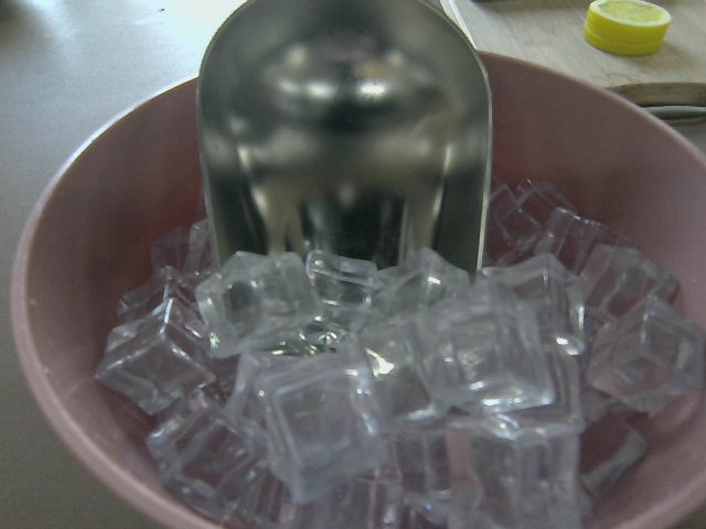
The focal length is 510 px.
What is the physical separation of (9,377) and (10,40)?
373mm

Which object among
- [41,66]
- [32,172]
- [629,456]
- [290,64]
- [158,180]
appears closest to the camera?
[629,456]

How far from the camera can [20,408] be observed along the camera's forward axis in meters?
0.21

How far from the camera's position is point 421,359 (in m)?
0.10

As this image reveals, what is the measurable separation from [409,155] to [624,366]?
93mm

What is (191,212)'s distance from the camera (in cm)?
21.1

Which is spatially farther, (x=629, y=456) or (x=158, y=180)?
(x=158, y=180)

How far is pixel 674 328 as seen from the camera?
144mm

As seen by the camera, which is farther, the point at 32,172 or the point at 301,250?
the point at 32,172

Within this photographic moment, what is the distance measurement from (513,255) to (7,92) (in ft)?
1.30

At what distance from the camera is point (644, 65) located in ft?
1.22

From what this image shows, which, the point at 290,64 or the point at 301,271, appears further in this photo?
the point at 290,64

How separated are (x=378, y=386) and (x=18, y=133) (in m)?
0.36

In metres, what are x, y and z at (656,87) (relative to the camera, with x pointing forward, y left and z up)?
(0.356, -0.211, 0.126)

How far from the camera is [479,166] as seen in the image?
0.587 feet

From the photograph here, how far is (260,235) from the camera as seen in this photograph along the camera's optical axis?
0.18m

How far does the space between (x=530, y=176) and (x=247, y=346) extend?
15.1cm

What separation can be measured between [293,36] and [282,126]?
0.03 m

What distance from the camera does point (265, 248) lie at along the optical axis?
0.18 meters

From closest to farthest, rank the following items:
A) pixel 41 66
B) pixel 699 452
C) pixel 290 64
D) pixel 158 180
pixel 699 452 < pixel 290 64 < pixel 158 180 < pixel 41 66

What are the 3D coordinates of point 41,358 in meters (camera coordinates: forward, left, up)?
(0.110, 0.067, -0.020)

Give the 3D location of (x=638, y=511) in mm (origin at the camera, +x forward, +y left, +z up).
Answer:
(96, -53, -46)

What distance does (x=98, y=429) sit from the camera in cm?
10.8
